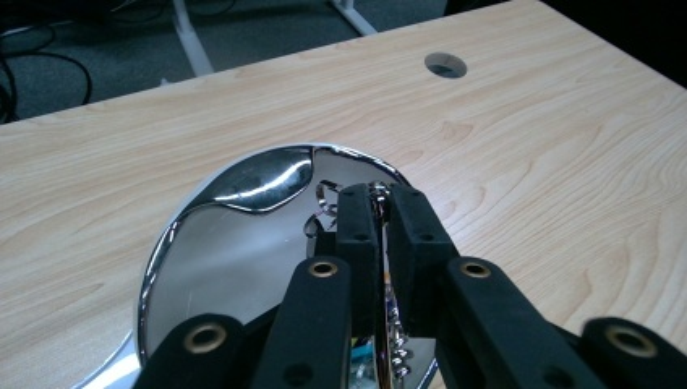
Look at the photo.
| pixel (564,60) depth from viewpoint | 43 cm |
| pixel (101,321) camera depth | 21 cm |
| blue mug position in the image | not found |
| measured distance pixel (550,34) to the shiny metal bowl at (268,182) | 49 cm |
